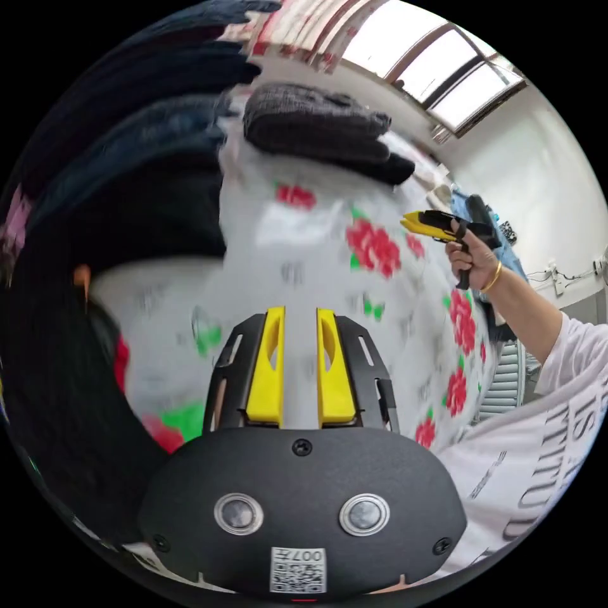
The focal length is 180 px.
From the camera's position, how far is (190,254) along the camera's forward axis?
14.4 centimetres

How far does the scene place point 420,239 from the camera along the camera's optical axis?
0.340m

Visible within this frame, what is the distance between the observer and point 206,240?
14.7cm

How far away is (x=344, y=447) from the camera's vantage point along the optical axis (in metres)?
0.045

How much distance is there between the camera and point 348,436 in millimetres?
48

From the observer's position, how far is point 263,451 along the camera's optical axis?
0.143 ft

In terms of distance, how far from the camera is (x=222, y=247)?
15.4cm

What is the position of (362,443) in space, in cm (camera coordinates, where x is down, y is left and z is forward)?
(4.3, -1.9, 4.6)

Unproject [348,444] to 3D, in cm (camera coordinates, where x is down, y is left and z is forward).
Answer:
(4.3, -1.4, 4.6)

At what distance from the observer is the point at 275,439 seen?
4.7cm

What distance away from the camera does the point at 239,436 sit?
0.047 m

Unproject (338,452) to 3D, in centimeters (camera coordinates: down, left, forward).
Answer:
(4.4, -1.0, 4.4)
